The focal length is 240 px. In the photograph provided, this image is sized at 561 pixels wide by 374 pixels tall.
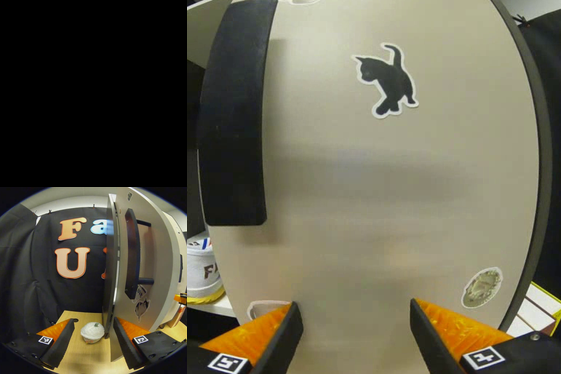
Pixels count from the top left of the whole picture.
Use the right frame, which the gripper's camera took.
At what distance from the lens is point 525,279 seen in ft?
0.574

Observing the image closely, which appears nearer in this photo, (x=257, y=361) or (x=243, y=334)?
(x=257, y=361)

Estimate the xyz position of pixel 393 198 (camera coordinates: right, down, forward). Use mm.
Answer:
(12, 8, 139)

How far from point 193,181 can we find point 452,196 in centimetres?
50.0

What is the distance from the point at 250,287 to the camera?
0.128 m

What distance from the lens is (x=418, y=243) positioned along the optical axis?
14.6cm

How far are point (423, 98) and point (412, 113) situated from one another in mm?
14

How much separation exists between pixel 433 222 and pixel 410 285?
5.5 cm

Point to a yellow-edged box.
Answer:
[538, 314]

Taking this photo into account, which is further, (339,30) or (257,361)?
(339,30)

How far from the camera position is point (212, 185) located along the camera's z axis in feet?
0.304

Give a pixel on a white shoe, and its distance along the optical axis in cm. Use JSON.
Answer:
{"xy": [193, 270], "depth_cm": 15.1}

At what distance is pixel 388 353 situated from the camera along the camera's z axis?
158 mm

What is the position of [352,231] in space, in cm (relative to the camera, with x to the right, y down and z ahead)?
(-1.3, 3.0, 13.6)

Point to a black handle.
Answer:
(232, 117)

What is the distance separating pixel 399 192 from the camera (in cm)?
13.9

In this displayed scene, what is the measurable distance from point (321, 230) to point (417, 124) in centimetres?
9.3

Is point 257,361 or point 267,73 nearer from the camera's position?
point 257,361

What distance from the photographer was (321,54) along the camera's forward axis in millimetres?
119

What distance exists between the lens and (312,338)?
0.142 meters
